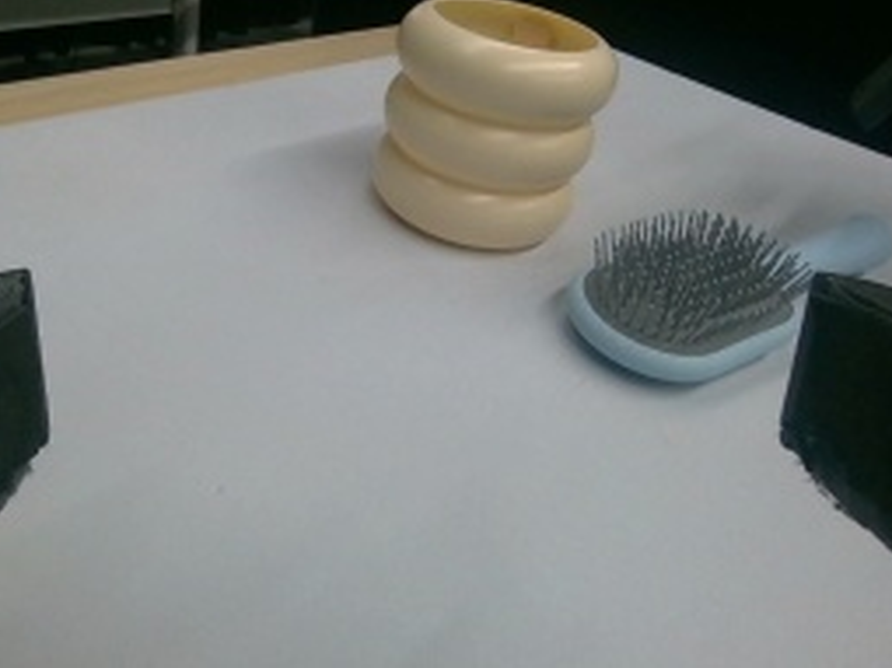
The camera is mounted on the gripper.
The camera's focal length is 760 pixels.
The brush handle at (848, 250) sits 38.7 centimeters from the camera.
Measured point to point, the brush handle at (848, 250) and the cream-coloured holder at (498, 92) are 21.6 centimeters apart.
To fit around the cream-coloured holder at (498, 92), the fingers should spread 9.9 centimeters.
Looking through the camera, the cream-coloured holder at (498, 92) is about 31.9 centimeters away.
